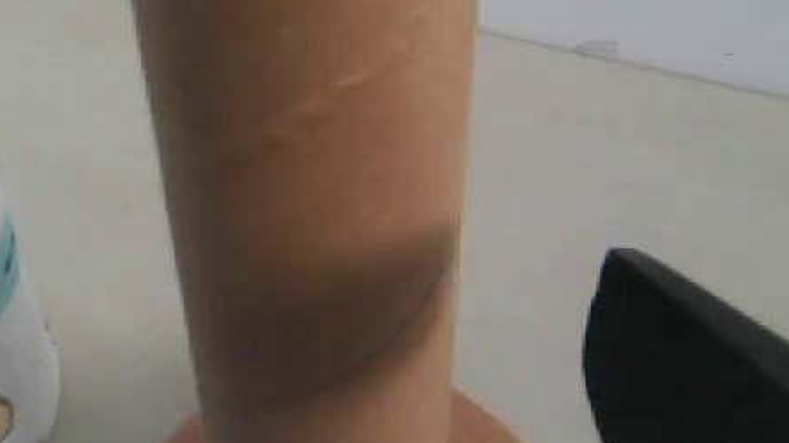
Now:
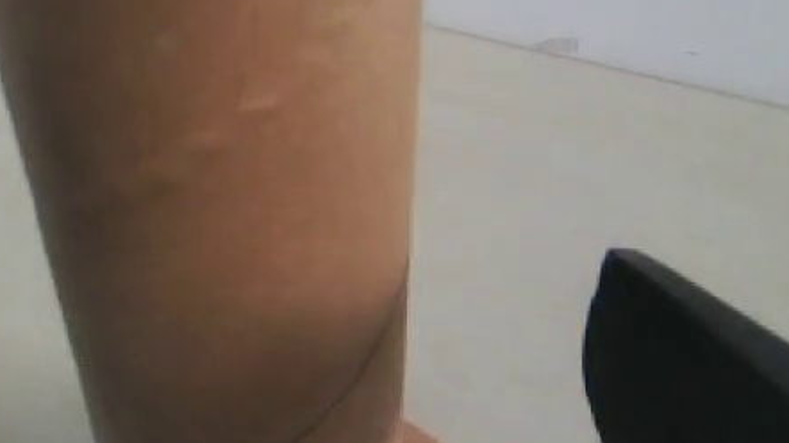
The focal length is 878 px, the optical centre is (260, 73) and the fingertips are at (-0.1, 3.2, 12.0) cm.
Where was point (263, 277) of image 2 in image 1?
[346, 221]
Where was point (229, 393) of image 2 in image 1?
[312, 321]
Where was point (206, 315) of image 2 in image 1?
[296, 252]
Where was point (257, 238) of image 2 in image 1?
[344, 189]
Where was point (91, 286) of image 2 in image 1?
[203, 230]
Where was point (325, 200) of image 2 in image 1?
[397, 158]
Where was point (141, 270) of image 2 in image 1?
[246, 215]
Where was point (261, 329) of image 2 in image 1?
[340, 265]
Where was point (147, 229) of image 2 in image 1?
[253, 181]
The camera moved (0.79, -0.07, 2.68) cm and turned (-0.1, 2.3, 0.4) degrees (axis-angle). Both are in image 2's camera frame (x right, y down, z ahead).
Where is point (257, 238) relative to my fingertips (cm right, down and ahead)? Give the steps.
Match in image 1: (344, 189)
Lens distortion: small
Without the rotation = (344, 189) rotated by (0.1, -2.3, -0.4) degrees = (309, 187)
Shift in x = 309 − 257 = 52 px
Pixels from centre = 309 − 260 = 49 px
Depth = (focal length × move right − pixels from centre × move ahead) ÷ shift = (878 × 0.79 − 49 × 2.68) ÷ 52 = (693.62 − 131.32) ÷ 52 = 562.3 ÷ 52 = 10.8 cm
Right of the camera = (x − centre x) × depth ÷ focal length = (257 − 260) × 10.8 ÷ 878 = 0.0 cm
Down from the camera = (y − centre y) × depth ÷ focal length = (238 − 73) × 10.8 ÷ 878 = 2.0 cm
Offset = (right, down, depth) − fingertips = (0.0, 2.0, 10.8) − (-0.1, 3.2, 12.0) = (0.1, -1.2, -1.2) cm
Between the fingers? maybe
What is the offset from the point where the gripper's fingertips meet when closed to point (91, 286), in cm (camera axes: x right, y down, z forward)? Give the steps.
Match in image 1: (203, 230)
Lens distortion: small
Without the rotation = (203, 230) rotated by (0.1, -2.3, -0.4) degrees = (169, 229)
Shift in x = 169 − 91 = 78 px
Pixels from centre = 169 − 260 = -91 px
Depth = (focal length × move right − pixels from centre × move ahead) ÷ shift = (878 × 0.79 − (-91) × 2.68) ÷ 78 = (693.62 − (-243.88)) ÷ 78 = 937.5 ÷ 78 = 12.0 cm
Right of the camera = (x − centre x) × depth ÷ focal length = (91 − 260) × 12.0 ÷ 878 = -2.3 cm
Down from the camera = (y − centre y) × depth ÷ focal length = (286 − 73) × 12.0 ÷ 878 = 2.9 cm
Offset = (right, down, depth) − fingertips = (-2.3, 2.9, 12.0) − (-0.1, 3.2, 12.0) = (-2.2, -0.3, 0.0) cm
Between the fingers? maybe
